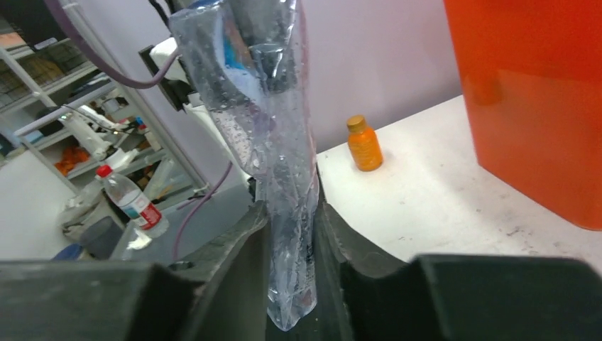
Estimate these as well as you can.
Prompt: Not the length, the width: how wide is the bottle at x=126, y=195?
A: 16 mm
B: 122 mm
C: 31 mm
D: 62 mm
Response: D: 62 mm

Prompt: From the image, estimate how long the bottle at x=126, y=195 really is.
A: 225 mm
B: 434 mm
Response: A: 225 mm

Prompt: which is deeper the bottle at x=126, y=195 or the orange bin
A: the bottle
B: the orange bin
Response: A: the bottle

